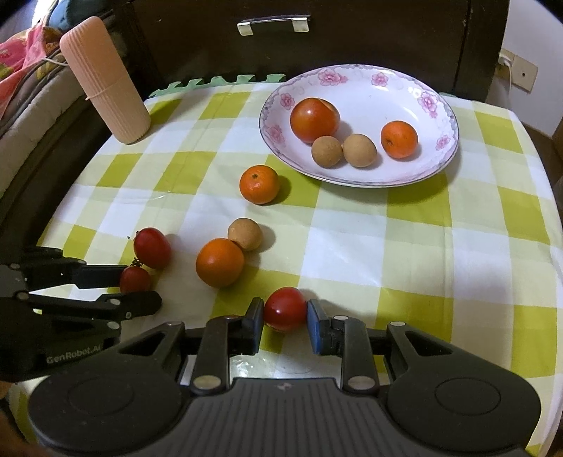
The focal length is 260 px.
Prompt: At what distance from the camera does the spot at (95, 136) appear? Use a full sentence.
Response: The camera's distance to the spot at (95, 136) comes out to 12.9 inches.

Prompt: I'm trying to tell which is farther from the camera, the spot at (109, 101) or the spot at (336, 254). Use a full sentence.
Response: Of the spot at (109, 101) and the spot at (336, 254), the one farther from the camera is the spot at (109, 101).

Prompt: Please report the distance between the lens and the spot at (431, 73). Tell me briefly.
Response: The camera depth at the spot at (431, 73) is 9.2 inches.

